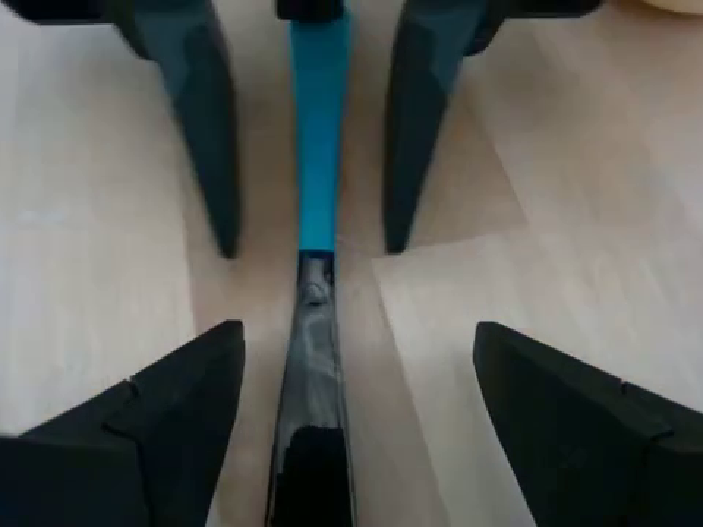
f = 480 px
Along the viewing direction, how far away is pixel column 478, row 169?
0.145 meters

How far back from the lens is pixel column 694, row 258?
0.138 meters

what depth is pixel column 447, row 447 at
0.110 meters

Is the gap between the camera and pixel column 214, row 193 smaller than 0.2 meters?
Yes

Quick one: depth of pixel column 325, row 199?
0.124 meters

depth from camera for pixel column 191, row 234
0.128 meters

what is distance of pixel column 321, row 290 to the camera
0.115 meters

